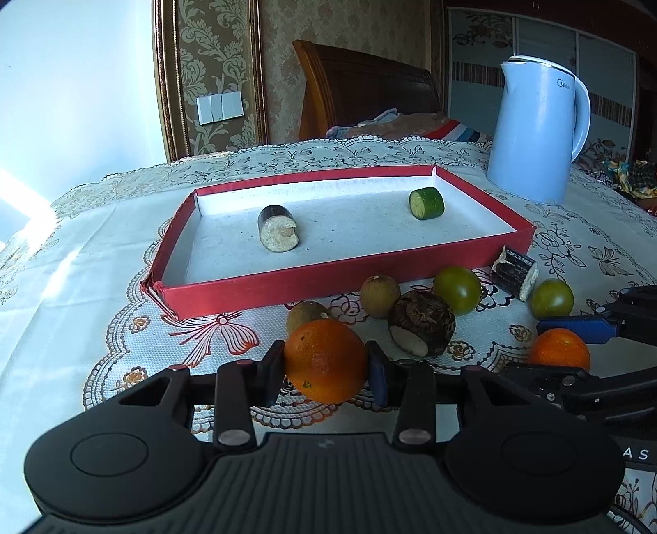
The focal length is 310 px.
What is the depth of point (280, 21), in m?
0.911
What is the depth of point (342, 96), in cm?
120.5
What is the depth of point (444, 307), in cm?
17.7
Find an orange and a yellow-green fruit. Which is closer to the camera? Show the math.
Orange: at (325, 356), depth ~ 12.5 cm
Yellow-green fruit: at (380, 291), depth ~ 19.2 cm
Compare the depths: 12.5 < 19.2
Answer: orange
